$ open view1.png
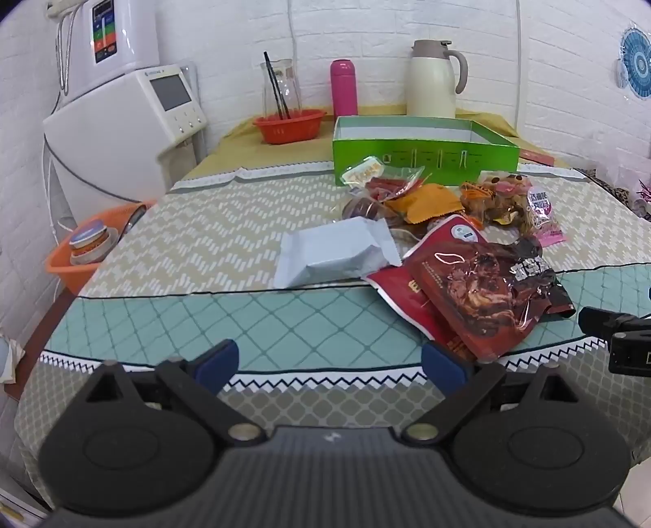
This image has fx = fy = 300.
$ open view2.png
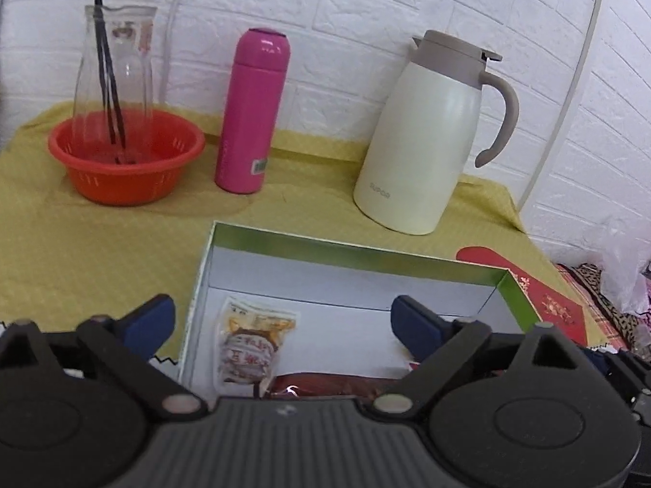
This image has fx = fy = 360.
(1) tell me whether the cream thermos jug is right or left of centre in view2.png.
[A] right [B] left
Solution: A
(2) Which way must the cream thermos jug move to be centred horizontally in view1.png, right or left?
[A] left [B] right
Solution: A
